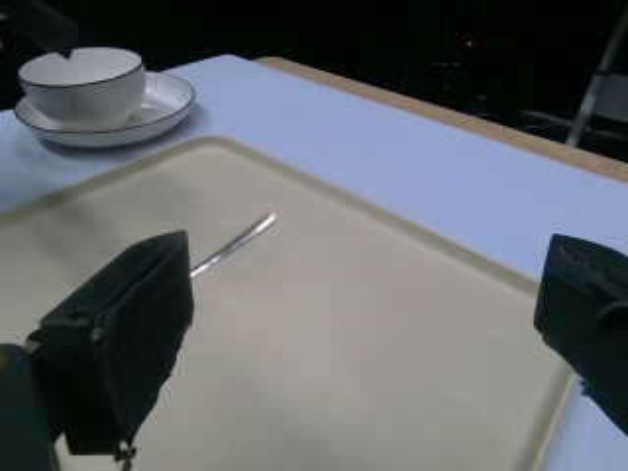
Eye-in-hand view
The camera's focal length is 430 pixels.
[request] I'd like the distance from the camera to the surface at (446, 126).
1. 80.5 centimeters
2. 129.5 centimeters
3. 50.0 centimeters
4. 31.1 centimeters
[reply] 3. 50.0 centimeters
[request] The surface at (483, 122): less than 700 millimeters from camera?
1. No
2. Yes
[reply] 2. Yes
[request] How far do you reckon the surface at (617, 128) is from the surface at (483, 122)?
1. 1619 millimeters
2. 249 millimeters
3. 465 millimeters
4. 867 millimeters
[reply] 1. 1619 millimeters
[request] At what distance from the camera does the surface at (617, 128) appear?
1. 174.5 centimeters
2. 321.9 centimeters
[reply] 1. 174.5 centimeters
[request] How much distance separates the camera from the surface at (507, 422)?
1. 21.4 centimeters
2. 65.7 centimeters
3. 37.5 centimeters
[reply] 1. 21.4 centimeters
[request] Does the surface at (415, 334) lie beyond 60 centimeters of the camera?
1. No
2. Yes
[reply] 1. No
